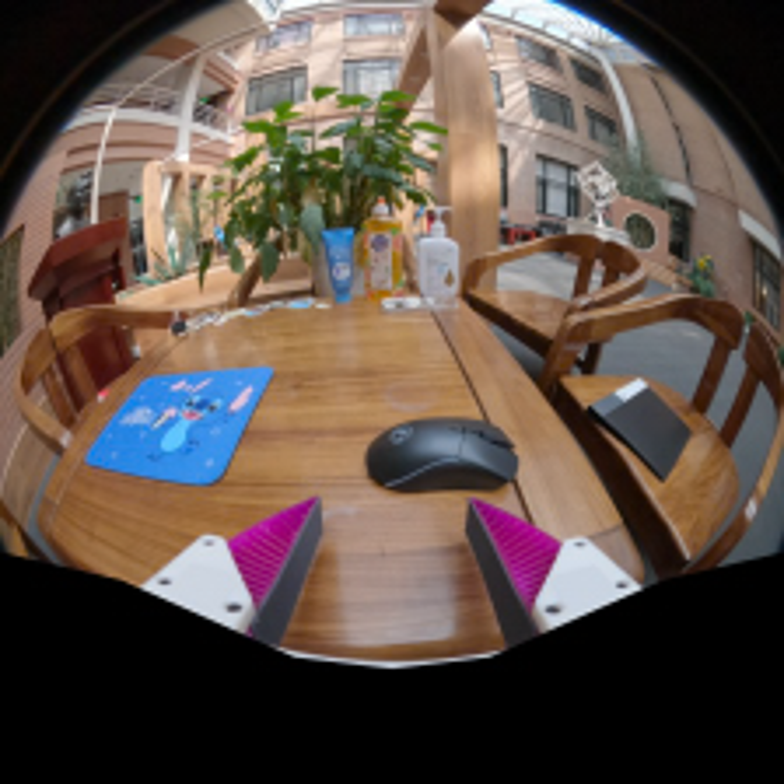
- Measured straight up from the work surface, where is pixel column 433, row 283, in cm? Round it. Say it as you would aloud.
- four centimetres
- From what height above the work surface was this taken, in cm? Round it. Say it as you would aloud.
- nineteen centimetres
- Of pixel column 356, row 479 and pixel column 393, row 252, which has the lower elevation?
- pixel column 356, row 479
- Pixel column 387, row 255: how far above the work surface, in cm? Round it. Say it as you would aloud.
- ten centimetres
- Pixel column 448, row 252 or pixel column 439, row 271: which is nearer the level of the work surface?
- pixel column 439, row 271
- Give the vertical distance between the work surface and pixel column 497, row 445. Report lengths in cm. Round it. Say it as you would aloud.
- two centimetres
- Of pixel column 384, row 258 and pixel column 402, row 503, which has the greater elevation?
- pixel column 384, row 258
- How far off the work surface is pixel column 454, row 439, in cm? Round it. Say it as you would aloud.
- three centimetres
